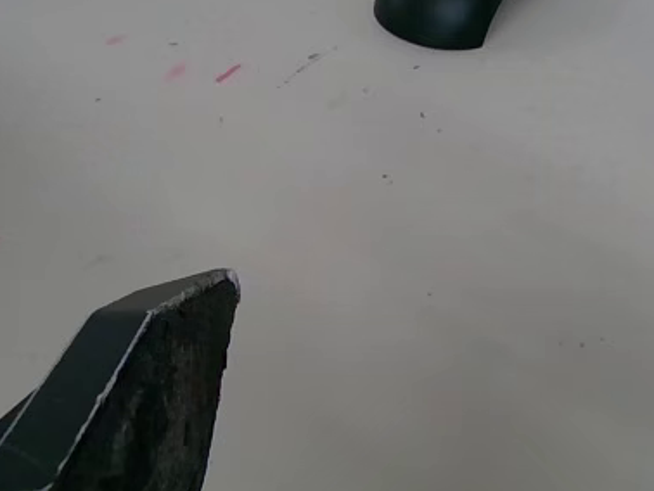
From this vantage point, how far off is the surface at x=346, y=106?
A: 157.9cm B: 23.3cm C: 44.1cm D: 83.4cm
B

The surface at x=582, y=33 — depth?
A: 24.1cm B: 39.0cm C: 14.8cm
A

Out of the surface at x=75, y=398 and the surface at x=580, y=85, which one is the farther away?
A: the surface at x=580, y=85 B: the surface at x=75, y=398
A

depth of the surface at x=104, y=279
A: 19.8cm B: 9.8cm
A

What's the distance from my viewpoint to the surface at x=533, y=308?
A: 162.0cm B: 16.9cm C: 76.2cm D: 35.8cm
B

Estimate the camera's range to the surface at x=492, y=329.
A: 60.3cm B: 25.7cm C: 39.3cm D: 16.7cm
D

How much is the distance from the surface at x=533, y=308 to the surface at x=492, y=329? I need it in centimeters.
1.2cm.

